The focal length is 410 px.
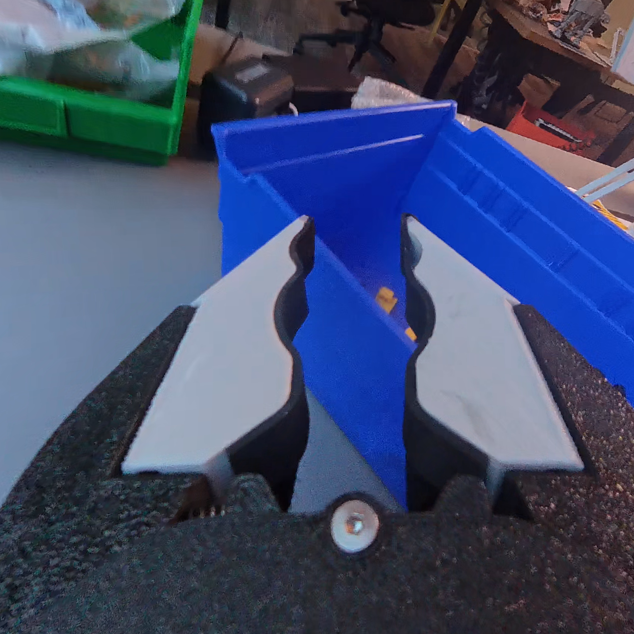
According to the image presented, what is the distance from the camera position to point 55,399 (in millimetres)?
207

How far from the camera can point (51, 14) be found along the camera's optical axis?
24.8cm

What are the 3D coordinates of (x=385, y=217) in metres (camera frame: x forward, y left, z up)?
(0.346, -0.063, 0.090)

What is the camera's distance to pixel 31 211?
0.260 metres

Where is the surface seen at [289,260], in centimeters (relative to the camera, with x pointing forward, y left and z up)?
(11.1, 0.6, 1.7)

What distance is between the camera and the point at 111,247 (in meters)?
0.260

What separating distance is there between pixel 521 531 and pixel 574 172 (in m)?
0.667

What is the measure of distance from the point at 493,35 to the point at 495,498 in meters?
2.306

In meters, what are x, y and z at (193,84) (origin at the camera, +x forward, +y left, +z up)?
(0.386, 0.115, 0.227)

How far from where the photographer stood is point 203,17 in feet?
6.694

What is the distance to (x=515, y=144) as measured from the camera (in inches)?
21.45

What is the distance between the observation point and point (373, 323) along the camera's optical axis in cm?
15.8

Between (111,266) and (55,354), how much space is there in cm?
5.9

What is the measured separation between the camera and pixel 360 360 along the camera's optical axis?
18.0 centimetres

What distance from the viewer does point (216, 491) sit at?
2.74 inches

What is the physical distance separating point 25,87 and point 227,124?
143mm
